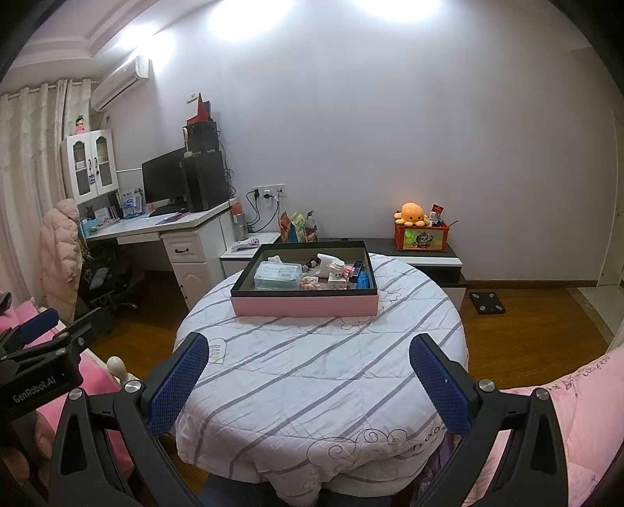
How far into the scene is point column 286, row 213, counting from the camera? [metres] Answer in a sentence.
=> The camera's distance to point column 286, row 213 comes out to 1.66 m.
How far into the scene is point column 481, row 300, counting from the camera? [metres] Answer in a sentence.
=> The camera's distance to point column 481, row 300 comes out to 1.43 m.
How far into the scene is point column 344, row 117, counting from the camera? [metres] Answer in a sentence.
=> The camera's distance to point column 344, row 117 comes out to 1.29 m.
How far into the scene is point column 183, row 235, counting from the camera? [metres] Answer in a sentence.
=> The camera's distance to point column 183, row 235 comes out to 1.27 m.
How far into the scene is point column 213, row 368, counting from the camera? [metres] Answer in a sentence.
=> The camera's distance to point column 213, row 368 comes out to 0.35 m.
